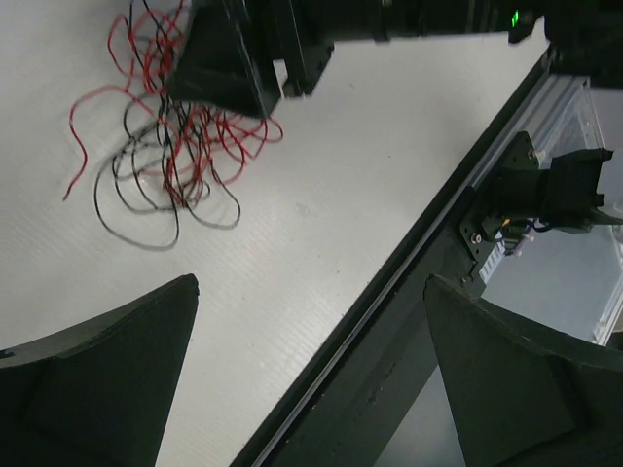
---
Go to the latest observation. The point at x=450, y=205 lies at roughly 0.478 m from the camera.
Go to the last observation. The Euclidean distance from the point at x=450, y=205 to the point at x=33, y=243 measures 0.424 m.
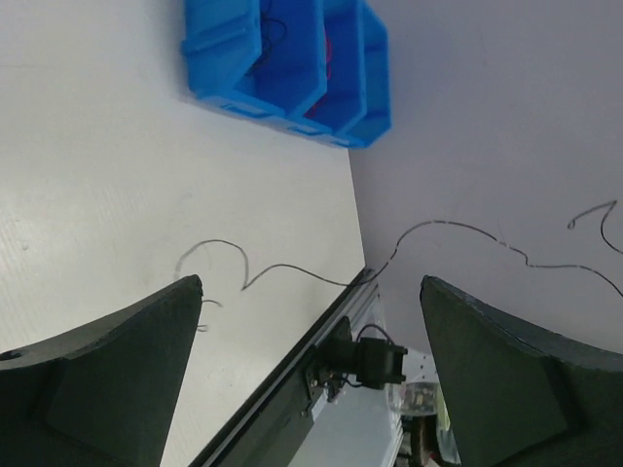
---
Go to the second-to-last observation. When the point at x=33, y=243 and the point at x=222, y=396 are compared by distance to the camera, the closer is the point at x=33, y=243.
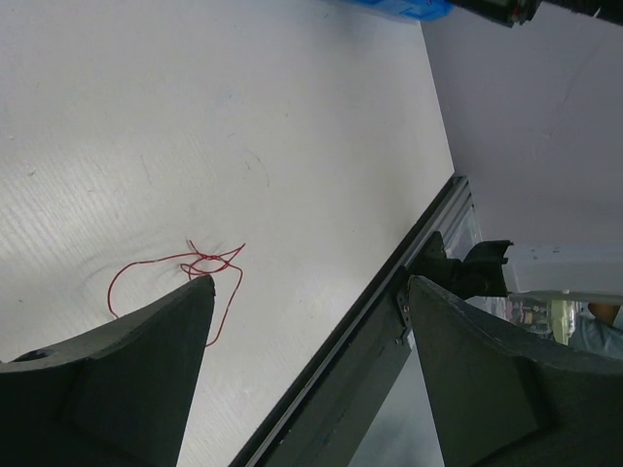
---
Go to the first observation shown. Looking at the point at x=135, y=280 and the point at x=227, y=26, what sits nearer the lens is the point at x=227, y=26.
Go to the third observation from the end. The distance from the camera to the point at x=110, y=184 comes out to 0.264 m.
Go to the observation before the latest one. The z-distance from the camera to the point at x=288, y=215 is 0.646 m.
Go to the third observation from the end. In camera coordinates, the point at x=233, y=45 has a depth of 0.195 m.
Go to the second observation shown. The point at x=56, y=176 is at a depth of 0.326 m.
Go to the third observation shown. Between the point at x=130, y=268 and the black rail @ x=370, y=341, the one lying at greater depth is the black rail @ x=370, y=341.
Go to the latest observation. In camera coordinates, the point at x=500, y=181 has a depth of 0.811 m.
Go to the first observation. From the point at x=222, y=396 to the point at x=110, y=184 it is 0.196 m.
